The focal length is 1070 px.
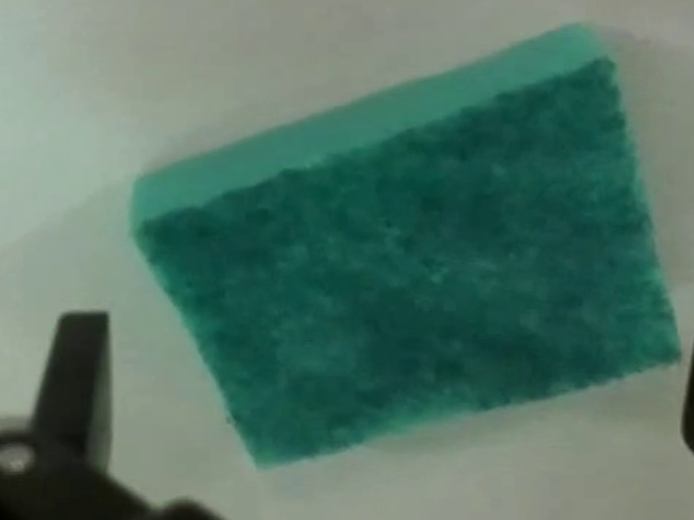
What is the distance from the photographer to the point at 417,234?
18.9cm

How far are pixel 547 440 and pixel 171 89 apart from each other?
0.353 feet

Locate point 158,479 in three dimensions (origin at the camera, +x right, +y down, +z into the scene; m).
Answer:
(-0.040, 0.047, 0.226)

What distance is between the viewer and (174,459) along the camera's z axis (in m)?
0.224

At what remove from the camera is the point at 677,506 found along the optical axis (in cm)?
24.1

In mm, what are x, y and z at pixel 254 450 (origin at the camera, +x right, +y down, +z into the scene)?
(-18, 37, 209)

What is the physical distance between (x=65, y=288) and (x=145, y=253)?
2.4cm

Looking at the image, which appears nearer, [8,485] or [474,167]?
[8,485]

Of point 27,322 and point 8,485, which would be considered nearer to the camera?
point 8,485

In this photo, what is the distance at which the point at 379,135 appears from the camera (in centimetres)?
18.0

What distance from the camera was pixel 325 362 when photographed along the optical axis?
200 mm

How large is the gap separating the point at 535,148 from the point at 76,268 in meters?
0.086

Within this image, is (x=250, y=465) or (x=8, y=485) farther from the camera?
(x=250, y=465)

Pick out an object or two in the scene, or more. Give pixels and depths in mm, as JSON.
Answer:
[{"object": "green sponge", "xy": [421, 257], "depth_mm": 191}]

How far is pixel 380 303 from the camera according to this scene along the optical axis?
0.195m

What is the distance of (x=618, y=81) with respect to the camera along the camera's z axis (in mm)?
179

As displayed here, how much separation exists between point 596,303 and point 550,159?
0.098 ft

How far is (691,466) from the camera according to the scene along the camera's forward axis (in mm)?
236
